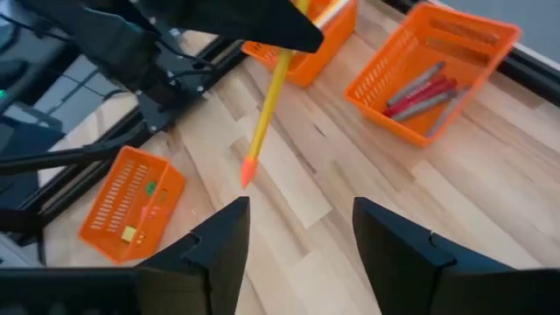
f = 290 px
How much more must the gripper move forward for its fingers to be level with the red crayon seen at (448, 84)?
25.5 centimeters
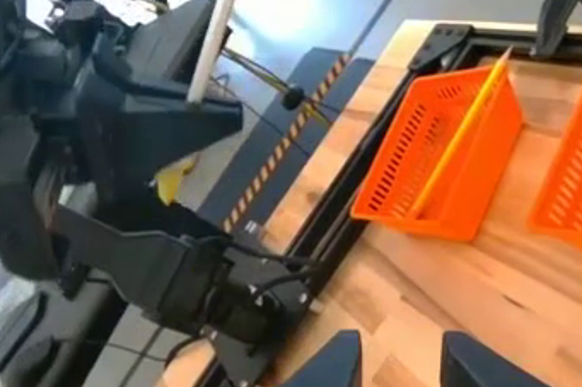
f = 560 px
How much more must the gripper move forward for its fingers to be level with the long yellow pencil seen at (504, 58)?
37.6 centimeters
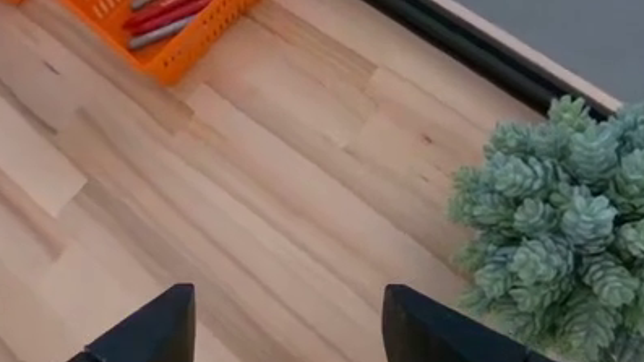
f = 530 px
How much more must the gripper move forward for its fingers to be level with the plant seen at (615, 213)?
11.4 centimeters
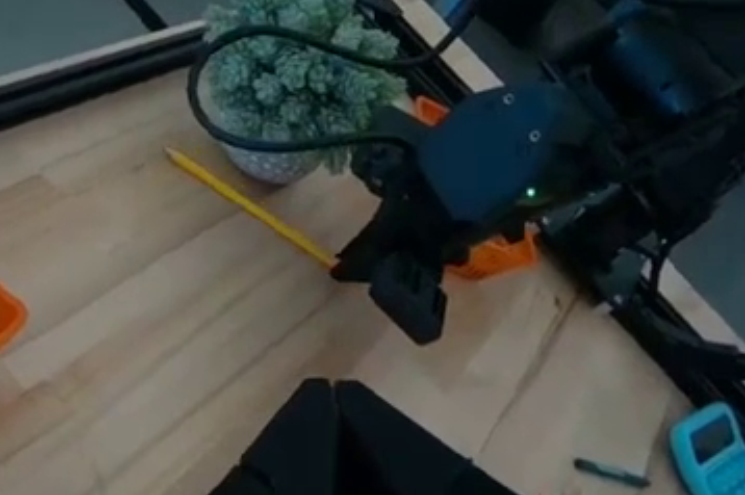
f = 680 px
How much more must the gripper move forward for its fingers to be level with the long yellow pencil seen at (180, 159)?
41.7 centimeters
